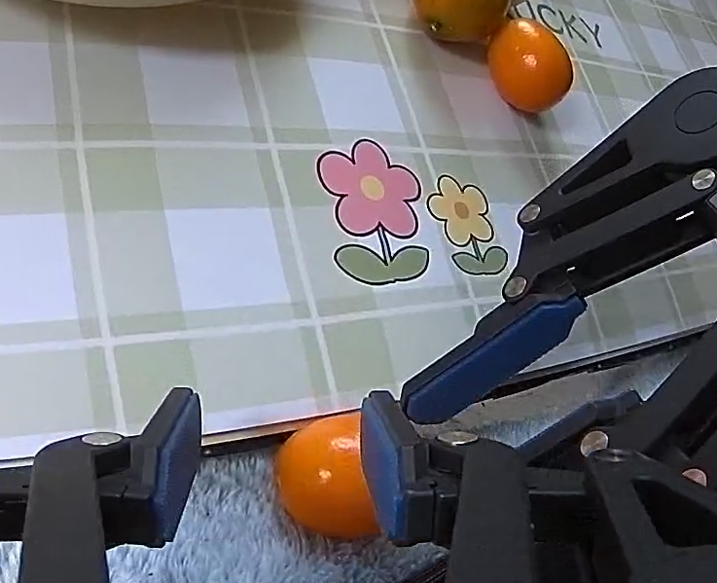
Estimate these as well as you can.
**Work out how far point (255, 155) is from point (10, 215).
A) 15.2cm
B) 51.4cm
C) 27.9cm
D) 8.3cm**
D) 8.3cm

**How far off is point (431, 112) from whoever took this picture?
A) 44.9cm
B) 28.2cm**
B) 28.2cm

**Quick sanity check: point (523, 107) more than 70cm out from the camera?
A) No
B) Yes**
A) No

